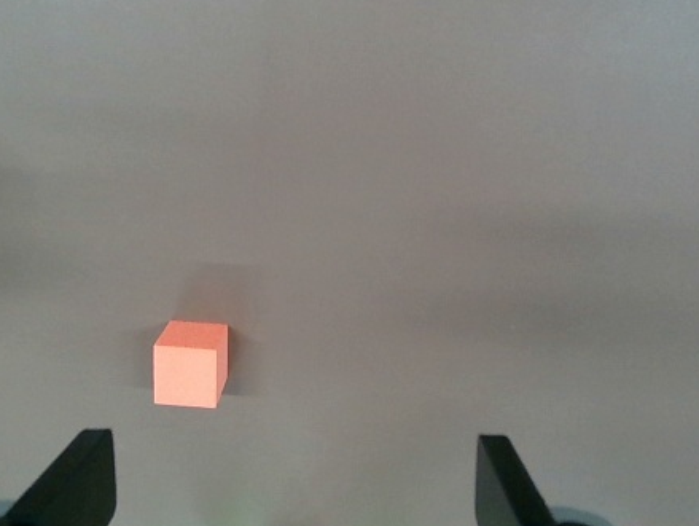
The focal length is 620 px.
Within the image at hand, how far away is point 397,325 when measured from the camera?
0.647 metres

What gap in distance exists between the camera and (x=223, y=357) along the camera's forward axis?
62.7 cm

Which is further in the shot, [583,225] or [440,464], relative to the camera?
[440,464]

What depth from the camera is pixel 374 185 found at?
59.7cm

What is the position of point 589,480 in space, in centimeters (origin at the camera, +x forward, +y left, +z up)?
(71.4, -27.2, -24.5)

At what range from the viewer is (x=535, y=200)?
604mm

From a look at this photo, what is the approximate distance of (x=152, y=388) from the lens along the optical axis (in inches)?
26.25

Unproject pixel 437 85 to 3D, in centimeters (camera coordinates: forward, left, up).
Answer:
(56.5, -8.2, 16.6)

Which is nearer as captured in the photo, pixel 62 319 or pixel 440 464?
pixel 62 319

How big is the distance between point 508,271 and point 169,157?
1.163 ft

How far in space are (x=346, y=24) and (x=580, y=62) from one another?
22.0 centimetres

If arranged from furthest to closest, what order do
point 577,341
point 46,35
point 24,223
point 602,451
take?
point 602,451 > point 577,341 > point 24,223 > point 46,35

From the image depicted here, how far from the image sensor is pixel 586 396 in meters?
0.678

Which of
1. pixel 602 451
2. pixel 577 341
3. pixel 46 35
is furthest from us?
pixel 602 451

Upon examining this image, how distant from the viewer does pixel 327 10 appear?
0.542 metres

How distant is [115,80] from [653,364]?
0.618 meters

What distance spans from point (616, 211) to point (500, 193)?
0.118m

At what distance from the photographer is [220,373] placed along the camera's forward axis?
617 millimetres

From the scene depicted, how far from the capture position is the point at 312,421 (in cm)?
68.3

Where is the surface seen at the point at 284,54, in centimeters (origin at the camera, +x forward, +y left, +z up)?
(55.4, 6.0, 19.1)

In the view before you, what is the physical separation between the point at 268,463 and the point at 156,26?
0.472m

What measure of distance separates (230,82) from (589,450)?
1.807ft

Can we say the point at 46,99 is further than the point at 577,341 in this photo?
No
